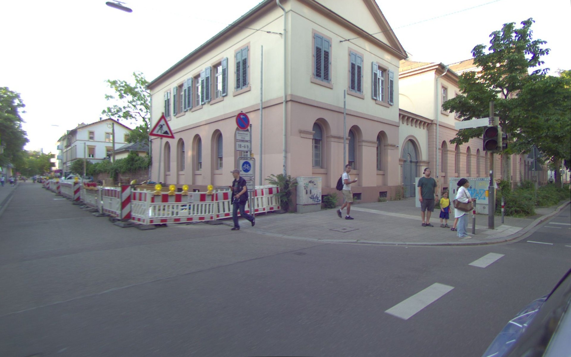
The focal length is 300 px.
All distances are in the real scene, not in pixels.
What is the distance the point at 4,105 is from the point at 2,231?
53.7 metres

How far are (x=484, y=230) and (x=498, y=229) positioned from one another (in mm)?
825

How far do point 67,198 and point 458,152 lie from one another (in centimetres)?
3105

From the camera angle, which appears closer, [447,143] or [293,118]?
[293,118]

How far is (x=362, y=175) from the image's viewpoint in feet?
50.9

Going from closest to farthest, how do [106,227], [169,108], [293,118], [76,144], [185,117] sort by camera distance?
1. [106,227]
2. [293,118]
3. [185,117]
4. [169,108]
5. [76,144]

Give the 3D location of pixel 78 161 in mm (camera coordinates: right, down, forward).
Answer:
(-38222, -2397, 55657)

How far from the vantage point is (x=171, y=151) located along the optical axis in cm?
2126

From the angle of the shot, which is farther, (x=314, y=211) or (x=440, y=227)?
(x=314, y=211)

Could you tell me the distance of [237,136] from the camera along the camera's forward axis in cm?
998

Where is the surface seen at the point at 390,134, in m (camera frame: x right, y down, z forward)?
(6.31, -2.29, 17.22)

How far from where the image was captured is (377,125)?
16.3 meters

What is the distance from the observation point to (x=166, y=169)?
22.5 meters

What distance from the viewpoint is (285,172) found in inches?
474

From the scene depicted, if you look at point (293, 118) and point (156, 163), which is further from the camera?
point (156, 163)

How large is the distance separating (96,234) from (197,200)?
288cm

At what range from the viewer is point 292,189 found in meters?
11.9

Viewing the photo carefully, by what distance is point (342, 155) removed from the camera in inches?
558

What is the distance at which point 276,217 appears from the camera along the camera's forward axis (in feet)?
34.1

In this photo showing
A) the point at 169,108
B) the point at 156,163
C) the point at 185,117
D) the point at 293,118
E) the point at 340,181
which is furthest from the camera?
the point at 156,163

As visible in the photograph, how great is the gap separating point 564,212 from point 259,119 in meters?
15.2

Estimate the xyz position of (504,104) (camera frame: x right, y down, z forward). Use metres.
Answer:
(9.71, -2.94, 12.86)

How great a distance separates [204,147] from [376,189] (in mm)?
10130
